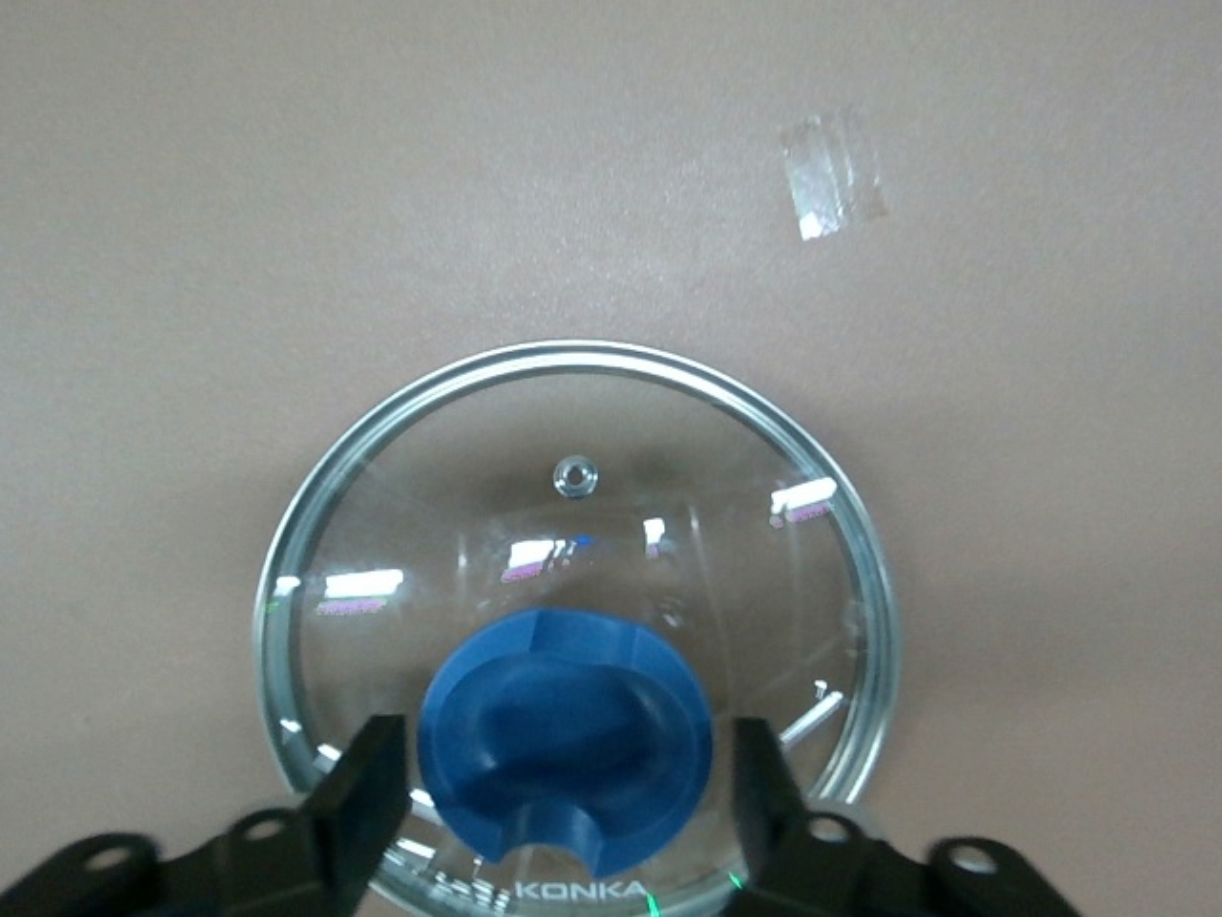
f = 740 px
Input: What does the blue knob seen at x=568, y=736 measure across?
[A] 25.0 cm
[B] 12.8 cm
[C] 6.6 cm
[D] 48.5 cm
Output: [C]
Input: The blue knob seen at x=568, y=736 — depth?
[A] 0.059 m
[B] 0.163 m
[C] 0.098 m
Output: [B]
